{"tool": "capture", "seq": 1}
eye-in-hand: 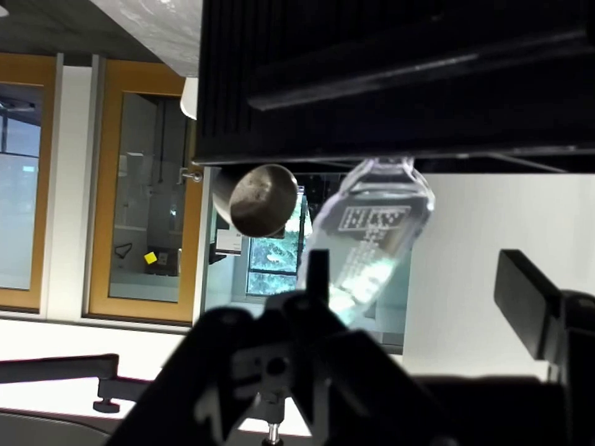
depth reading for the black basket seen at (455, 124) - 11.4 cm
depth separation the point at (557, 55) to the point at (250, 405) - 2.5 cm
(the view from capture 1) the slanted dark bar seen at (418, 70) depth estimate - 11.9 cm
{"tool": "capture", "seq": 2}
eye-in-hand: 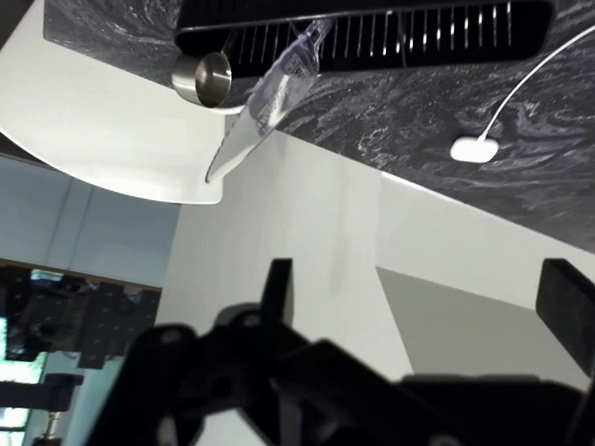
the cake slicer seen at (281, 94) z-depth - 33.2 cm
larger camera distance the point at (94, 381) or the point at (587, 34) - the point at (94, 381)
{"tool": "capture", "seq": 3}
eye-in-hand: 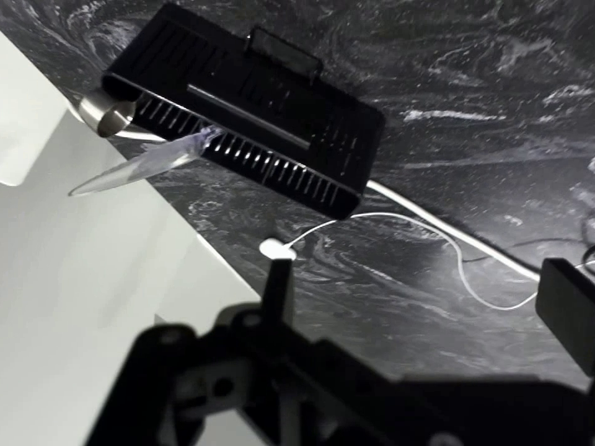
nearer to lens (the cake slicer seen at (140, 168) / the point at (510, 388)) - the point at (510, 388)
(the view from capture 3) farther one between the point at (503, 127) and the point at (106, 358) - the point at (106, 358)
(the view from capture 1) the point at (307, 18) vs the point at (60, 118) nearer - the point at (307, 18)
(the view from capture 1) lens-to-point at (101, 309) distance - 405.5 cm
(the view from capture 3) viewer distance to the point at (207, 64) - 44.1 cm
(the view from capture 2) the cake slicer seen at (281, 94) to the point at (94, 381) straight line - 382.5 cm
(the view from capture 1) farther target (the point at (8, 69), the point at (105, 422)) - the point at (8, 69)
